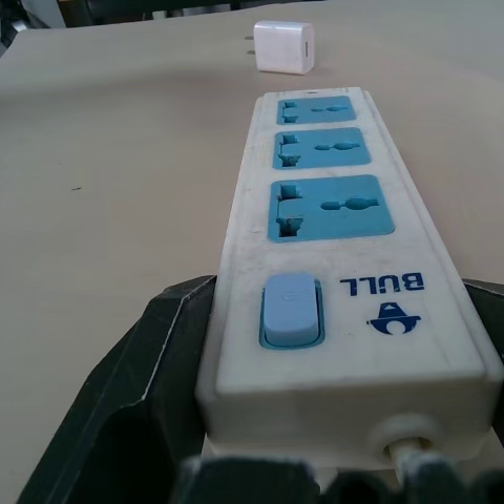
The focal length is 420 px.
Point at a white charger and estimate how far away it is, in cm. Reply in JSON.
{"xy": [284, 47], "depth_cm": 33.9}
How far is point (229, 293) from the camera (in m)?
0.090
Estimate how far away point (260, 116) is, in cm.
18.0
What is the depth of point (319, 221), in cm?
11.1
